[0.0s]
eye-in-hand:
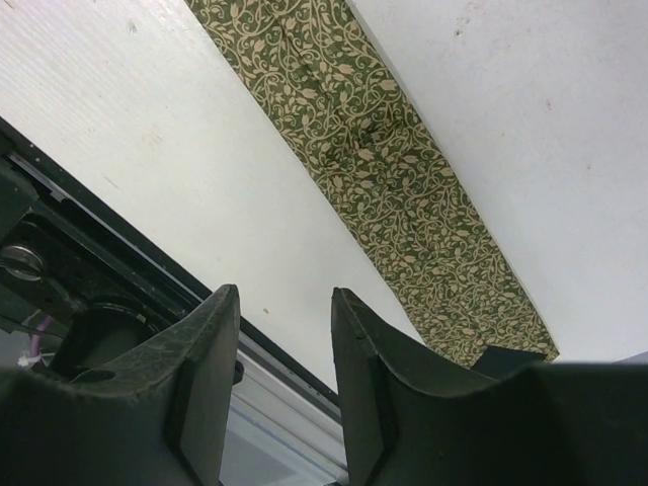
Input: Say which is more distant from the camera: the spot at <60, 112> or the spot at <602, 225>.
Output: spot at <602, 225>
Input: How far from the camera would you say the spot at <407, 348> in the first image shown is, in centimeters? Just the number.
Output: 9.3
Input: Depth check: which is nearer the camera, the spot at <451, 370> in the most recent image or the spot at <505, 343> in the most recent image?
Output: spot at <451, 370> in the most recent image
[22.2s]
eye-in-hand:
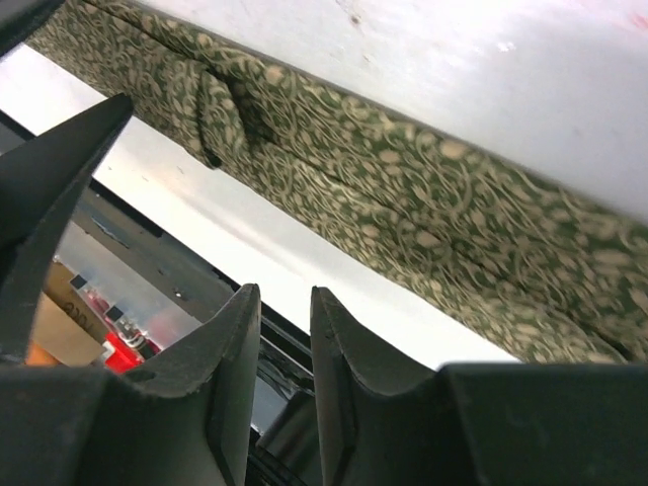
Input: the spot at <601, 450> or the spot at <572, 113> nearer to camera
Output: spot at <601, 450>
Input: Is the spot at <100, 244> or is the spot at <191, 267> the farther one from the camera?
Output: spot at <100, 244>
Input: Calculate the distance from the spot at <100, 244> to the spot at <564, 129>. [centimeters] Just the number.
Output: 53.0
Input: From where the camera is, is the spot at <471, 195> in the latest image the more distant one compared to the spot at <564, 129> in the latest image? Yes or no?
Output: Yes.
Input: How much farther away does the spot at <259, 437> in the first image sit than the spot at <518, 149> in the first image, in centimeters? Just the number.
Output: 18.6
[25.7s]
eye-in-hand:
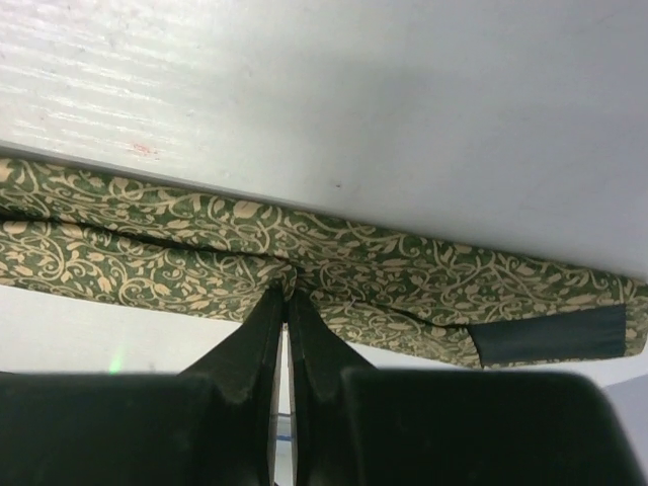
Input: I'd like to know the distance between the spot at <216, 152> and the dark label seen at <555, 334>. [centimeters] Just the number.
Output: 13.0
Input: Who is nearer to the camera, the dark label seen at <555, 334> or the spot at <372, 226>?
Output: spot at <372, 226>
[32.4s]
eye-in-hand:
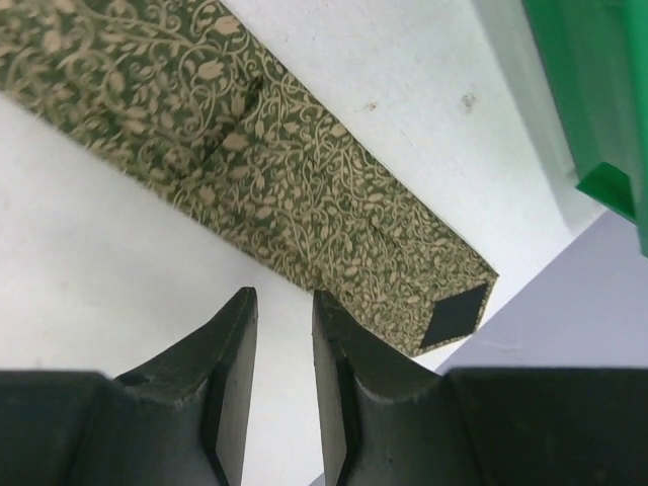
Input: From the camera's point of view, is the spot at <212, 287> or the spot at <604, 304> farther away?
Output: spot at <604, 304>
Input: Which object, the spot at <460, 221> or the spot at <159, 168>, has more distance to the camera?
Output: spot at <460, 221>
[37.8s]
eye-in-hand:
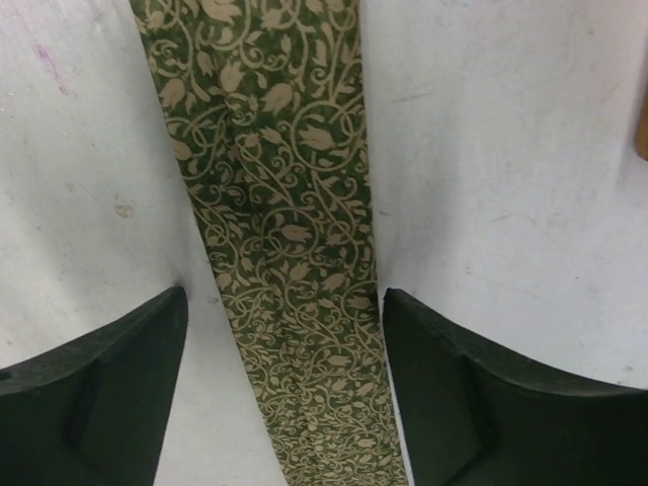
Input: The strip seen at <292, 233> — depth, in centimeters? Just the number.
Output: 12.4
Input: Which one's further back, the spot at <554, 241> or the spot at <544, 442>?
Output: spot at <554, 241>
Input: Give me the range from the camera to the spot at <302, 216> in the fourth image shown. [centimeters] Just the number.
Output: 19.3
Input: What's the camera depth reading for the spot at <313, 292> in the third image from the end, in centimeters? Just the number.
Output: 14.2
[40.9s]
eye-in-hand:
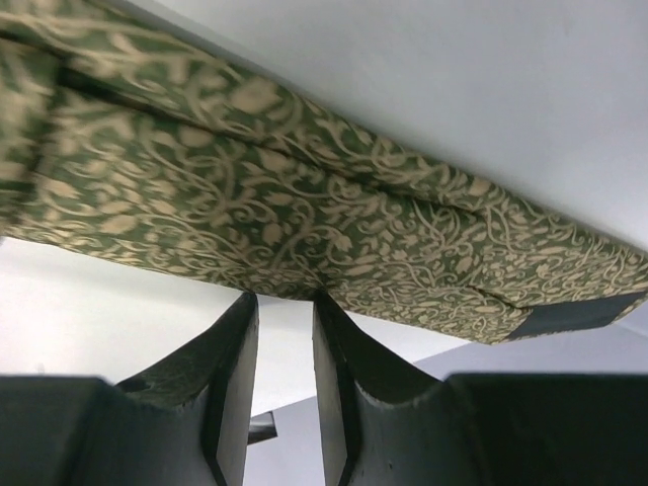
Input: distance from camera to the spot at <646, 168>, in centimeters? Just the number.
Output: 11.3
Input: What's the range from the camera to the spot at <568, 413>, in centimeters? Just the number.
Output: 3.3
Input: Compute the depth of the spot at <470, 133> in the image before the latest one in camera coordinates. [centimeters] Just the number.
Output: 12.7
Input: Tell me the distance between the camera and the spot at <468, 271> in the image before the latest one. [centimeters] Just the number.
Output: 15.9
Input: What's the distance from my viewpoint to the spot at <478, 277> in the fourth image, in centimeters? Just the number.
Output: 29.4
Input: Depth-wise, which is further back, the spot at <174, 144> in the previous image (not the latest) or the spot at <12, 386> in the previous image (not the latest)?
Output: spot at <174, 144> in the previous image (not the latest)
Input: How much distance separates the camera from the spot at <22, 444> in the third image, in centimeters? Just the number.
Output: 2.8
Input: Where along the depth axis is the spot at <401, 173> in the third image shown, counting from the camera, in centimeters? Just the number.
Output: 10.2
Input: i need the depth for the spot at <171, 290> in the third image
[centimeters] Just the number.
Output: 13.8
